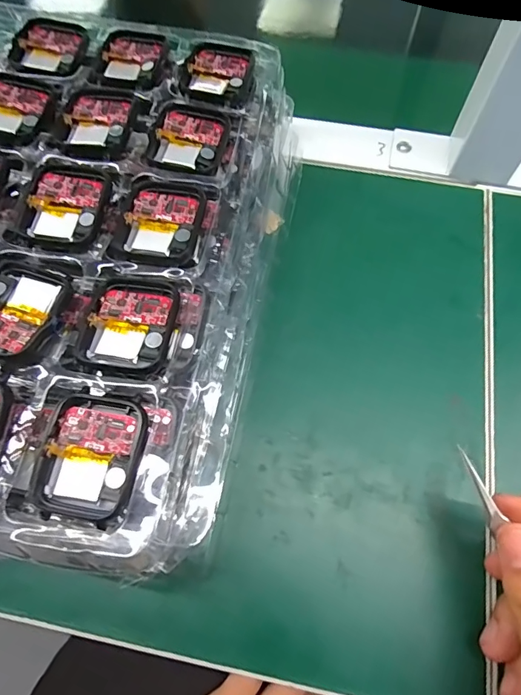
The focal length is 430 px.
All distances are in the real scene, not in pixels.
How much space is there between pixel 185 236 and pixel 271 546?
15.3 centimetres

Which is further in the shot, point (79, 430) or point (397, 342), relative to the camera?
point (397, 342)

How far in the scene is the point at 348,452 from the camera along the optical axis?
0.743ft

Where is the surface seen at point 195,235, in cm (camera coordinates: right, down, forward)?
(-3.1, -5.3, 20.5)

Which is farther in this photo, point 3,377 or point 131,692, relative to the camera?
point 131,692

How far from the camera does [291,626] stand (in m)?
0.198

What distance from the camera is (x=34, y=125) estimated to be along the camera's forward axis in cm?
23.2

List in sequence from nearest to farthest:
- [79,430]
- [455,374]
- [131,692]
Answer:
[79,430], [455,374], [131,692]

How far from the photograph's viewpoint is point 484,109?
0.252m

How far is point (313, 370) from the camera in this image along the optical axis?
0.791ft

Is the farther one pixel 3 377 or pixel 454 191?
pixel 454 191

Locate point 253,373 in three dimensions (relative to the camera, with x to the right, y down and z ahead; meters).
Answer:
(-0.004, 0.015, 0.239)

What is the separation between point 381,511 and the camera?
215mm

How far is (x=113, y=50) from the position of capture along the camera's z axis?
10.22 inches

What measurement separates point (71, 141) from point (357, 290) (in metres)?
0.176

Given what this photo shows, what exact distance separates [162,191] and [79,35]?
137 millimetres

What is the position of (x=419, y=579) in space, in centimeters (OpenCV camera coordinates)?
(7.5, 10.9, 20.3)

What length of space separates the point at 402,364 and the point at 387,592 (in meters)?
0.114

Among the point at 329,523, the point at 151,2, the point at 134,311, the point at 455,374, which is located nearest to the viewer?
the point at 134,311

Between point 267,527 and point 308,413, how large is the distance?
0.199 feet

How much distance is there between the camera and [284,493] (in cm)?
21.7

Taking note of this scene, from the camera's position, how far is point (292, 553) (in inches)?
8.21

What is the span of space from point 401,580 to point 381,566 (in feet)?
0.035
